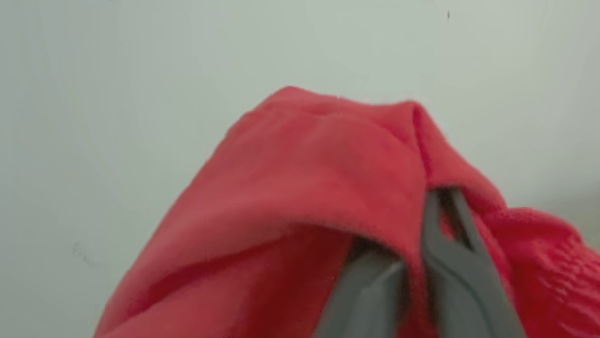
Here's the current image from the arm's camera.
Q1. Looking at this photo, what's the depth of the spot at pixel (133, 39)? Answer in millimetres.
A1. 458 millimeters

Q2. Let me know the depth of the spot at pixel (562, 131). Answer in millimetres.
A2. 762 millimeters

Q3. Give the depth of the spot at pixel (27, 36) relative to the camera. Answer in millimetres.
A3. 427 millimeters

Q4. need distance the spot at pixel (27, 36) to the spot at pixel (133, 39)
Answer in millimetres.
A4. 76 millimeters

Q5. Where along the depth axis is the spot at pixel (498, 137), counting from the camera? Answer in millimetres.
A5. 704 millimeters

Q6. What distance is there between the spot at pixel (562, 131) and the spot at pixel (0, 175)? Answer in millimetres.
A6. 747 millimeters

